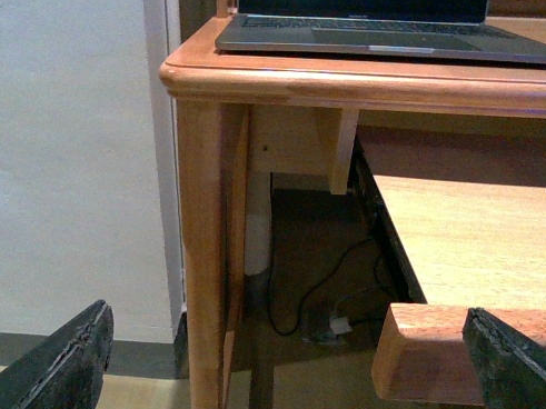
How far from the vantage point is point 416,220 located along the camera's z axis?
12.05 inches

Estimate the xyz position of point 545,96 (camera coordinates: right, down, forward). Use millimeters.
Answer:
(198, -78, 336)

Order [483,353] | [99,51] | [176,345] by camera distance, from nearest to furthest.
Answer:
[483,353]
[99,51]
[176,345]

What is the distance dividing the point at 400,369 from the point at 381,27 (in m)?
0.393

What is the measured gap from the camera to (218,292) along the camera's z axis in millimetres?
459

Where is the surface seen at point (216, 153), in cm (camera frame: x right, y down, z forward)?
(-4.8, -4.2, 37.3)

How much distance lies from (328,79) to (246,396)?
77.0cm

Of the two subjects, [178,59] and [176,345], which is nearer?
[178,59]

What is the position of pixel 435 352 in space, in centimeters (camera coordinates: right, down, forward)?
(7.1, 6.5, 19.5)

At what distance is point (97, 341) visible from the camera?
0.287 feet

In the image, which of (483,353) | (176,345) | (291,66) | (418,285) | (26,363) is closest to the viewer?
(26,363)

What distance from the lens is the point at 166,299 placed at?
32.88 inches

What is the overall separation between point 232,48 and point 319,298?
932 mm

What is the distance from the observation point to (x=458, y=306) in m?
0.229

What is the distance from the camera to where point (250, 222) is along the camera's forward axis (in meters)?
1.007

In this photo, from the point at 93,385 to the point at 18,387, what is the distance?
0.071 feet

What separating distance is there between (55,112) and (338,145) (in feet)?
1.578

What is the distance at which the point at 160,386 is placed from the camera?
0.913 m

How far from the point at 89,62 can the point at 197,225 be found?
1.173ft

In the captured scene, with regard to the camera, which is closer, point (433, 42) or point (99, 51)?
point (433, 42)

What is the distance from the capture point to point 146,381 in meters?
0.921

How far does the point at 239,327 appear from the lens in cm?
107.9

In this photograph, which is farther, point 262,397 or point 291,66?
point 262,397
